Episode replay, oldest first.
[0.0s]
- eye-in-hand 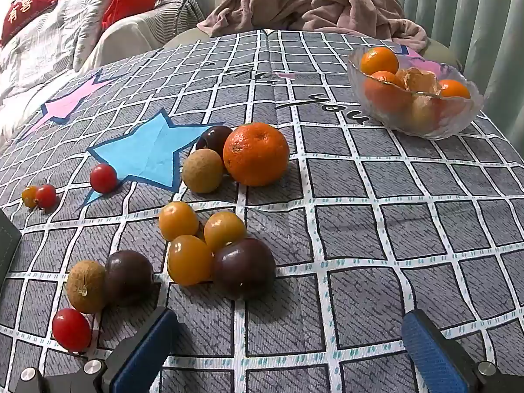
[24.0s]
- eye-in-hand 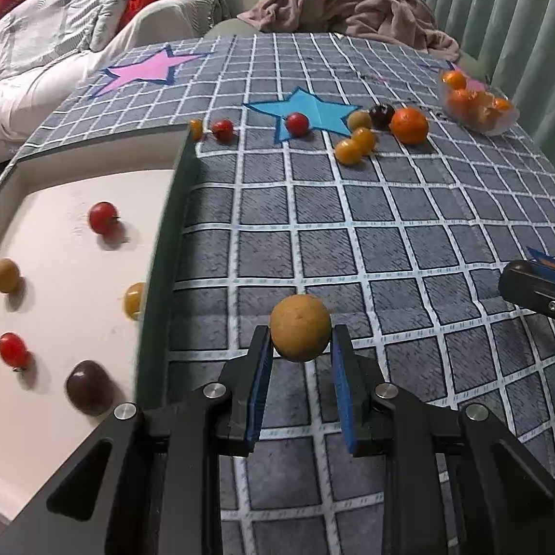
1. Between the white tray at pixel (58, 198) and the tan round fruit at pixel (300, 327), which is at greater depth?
The white tray
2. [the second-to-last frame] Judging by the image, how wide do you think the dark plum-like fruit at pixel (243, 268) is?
~28 millimeters
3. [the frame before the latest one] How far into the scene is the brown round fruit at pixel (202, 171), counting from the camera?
~145 millimeters
